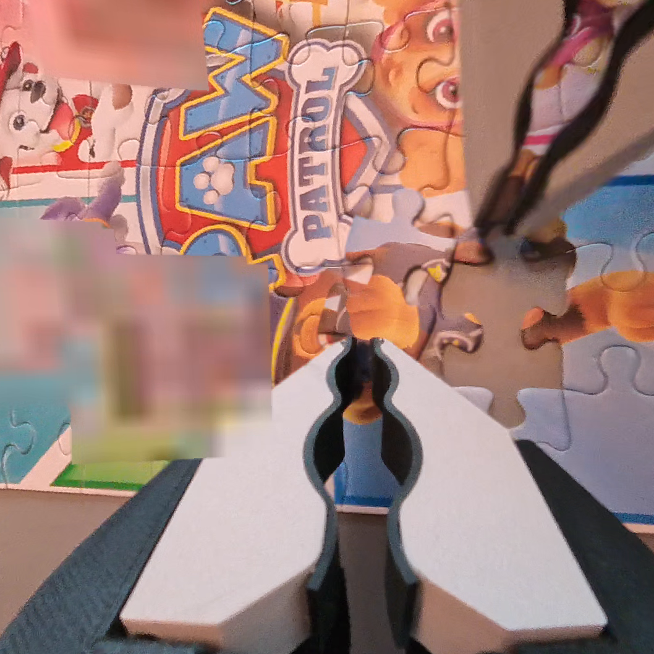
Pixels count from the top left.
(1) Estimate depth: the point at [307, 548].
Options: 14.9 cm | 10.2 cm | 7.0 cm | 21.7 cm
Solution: 7.0 cm
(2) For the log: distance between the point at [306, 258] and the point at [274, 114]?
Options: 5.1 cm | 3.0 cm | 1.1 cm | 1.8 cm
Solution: 5.1 cm
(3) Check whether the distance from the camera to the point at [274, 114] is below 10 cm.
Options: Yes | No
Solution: No
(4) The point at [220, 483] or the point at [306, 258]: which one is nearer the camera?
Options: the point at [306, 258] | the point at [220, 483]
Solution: the point at [220, 483]
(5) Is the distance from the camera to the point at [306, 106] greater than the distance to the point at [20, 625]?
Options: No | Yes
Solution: Yes
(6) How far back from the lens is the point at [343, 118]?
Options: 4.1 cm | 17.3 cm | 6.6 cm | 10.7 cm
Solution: 17.3 cm
